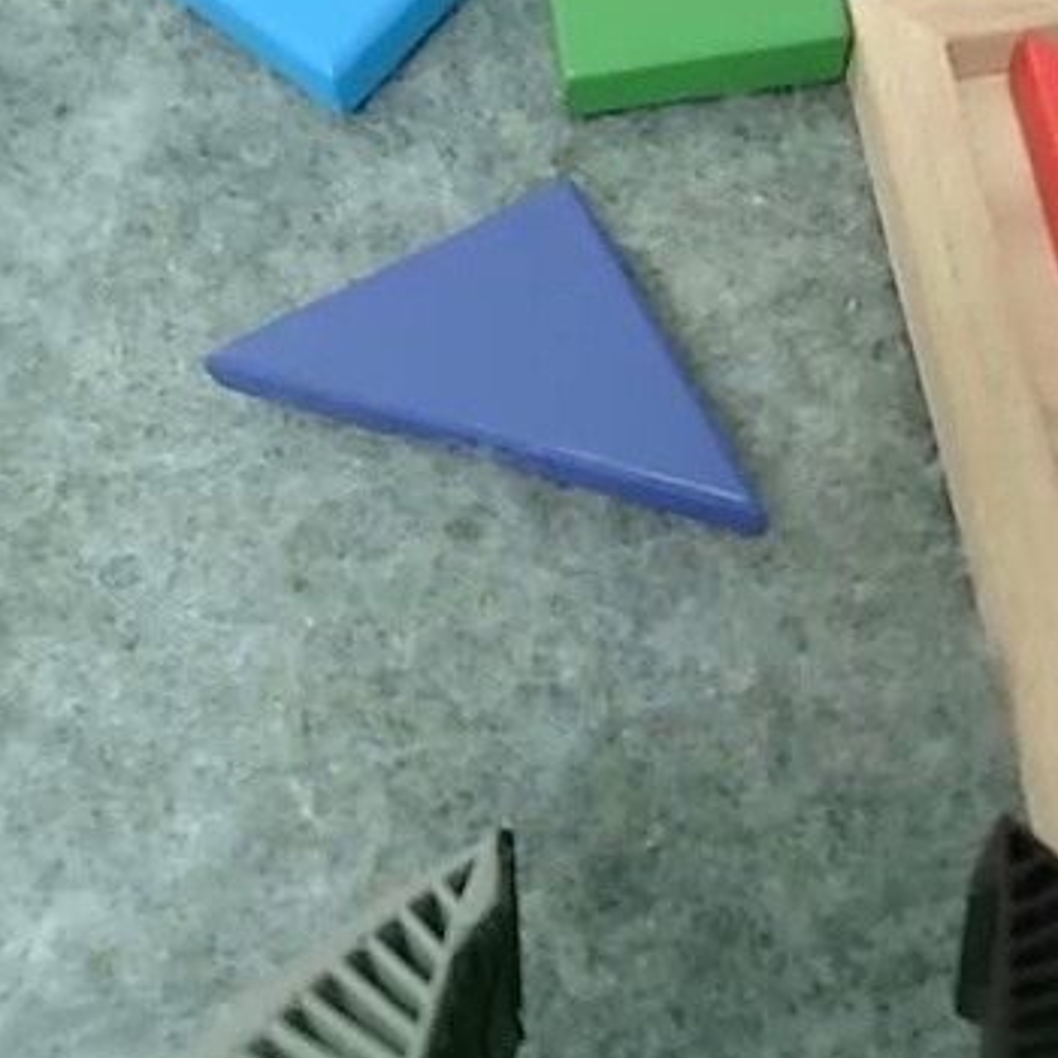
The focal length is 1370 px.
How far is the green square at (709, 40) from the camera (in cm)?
13.9
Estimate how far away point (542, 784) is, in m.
0.122
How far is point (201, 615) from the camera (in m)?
0.126
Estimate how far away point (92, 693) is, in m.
0.124
